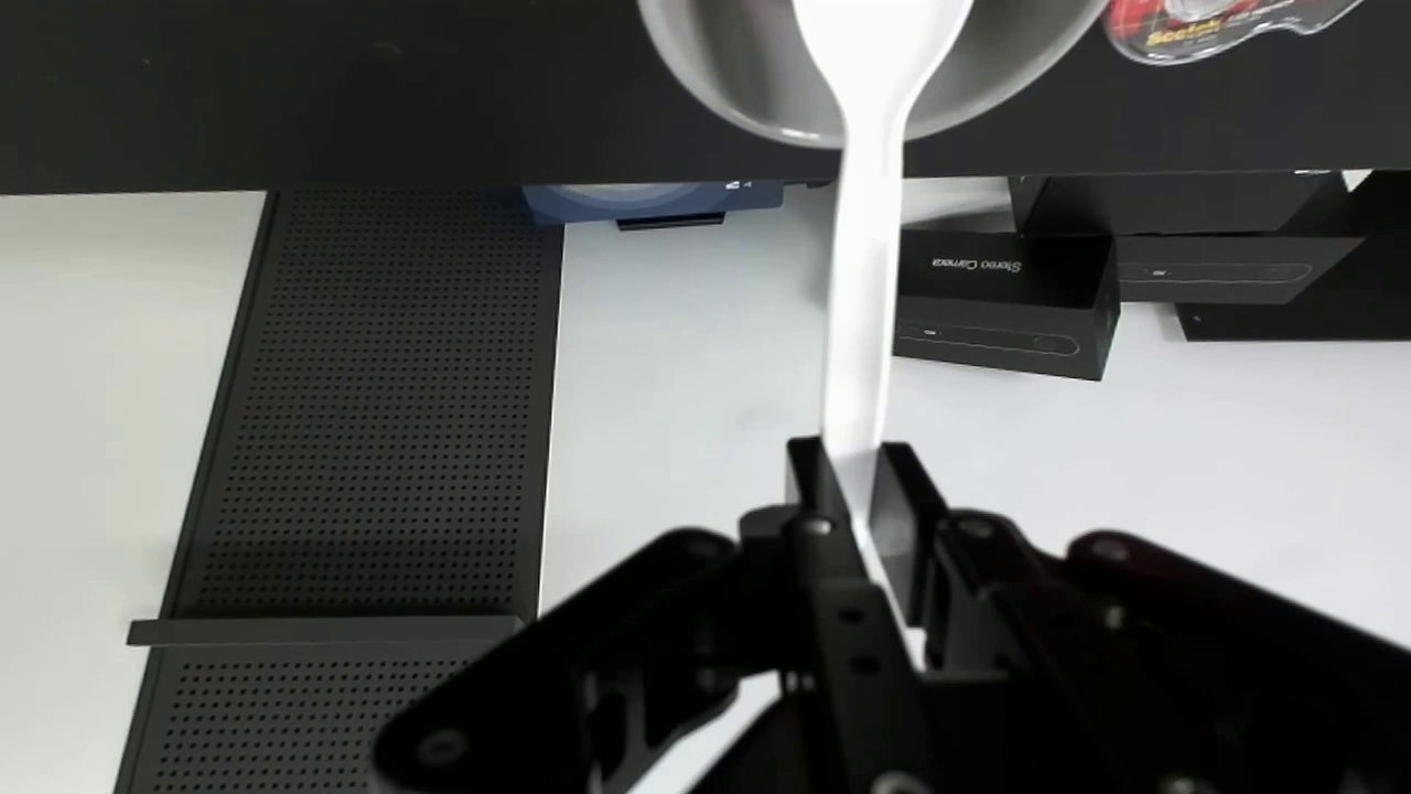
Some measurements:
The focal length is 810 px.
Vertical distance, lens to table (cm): 24.9
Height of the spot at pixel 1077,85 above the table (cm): 0.0
